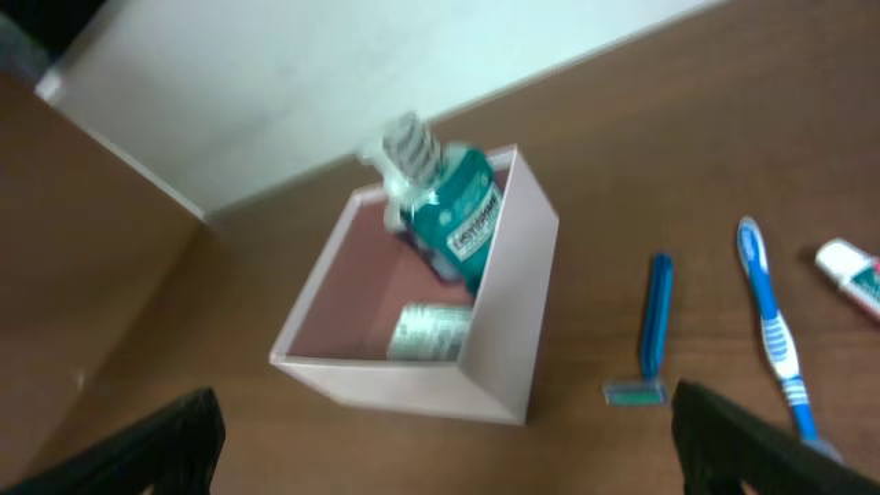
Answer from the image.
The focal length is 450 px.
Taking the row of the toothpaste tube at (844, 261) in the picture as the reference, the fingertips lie below it.
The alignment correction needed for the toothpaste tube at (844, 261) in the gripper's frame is 224 mm to the right and 38 mm down.
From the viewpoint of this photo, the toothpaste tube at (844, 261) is 243 mm away.
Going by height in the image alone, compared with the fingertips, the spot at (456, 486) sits lower.
